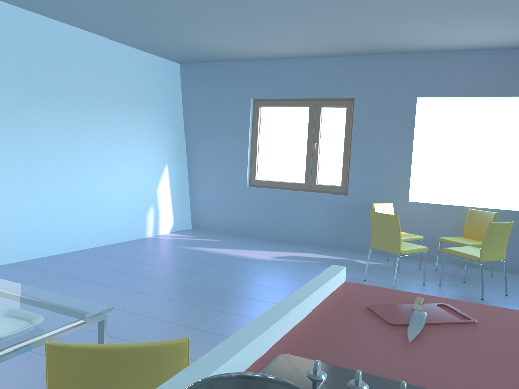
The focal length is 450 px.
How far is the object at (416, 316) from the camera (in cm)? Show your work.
Endpoints: (420, 297), (410, 342)
Actual size ≈ 12.5 cm
Size in pixels = √((420 − 410)² + (342 − 297)²) = 46 px
Distance from the camera = focal length × actual size ÷ size in pixels = 450 × 12.5 ÷ 46 = 122.3 cm
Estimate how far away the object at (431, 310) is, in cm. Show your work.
Endpoints: (367, 306), (477, 321)
Actual size ≈ 31.2 cm
Size in pixels = √((477 − 367)² + (321 − 306)²) = 111 px
Distance from the camera = focal length × actual size ÷ size in pixels = 450 × 31.2 ÷ 111 = 126.5 cm
